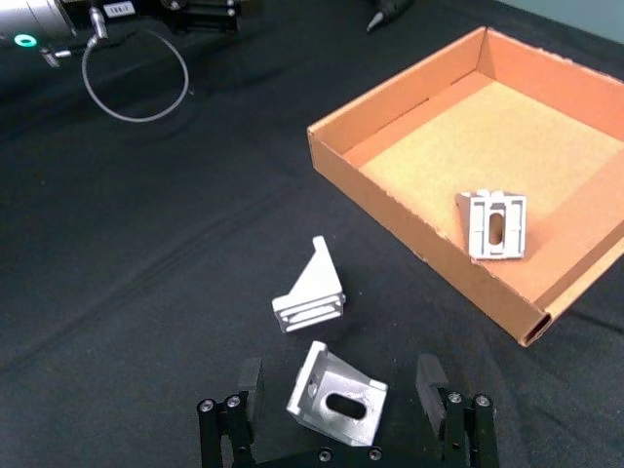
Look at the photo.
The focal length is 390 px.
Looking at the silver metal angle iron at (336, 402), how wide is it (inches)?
1.4 inches.
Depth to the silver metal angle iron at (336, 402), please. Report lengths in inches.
8.2 inches.
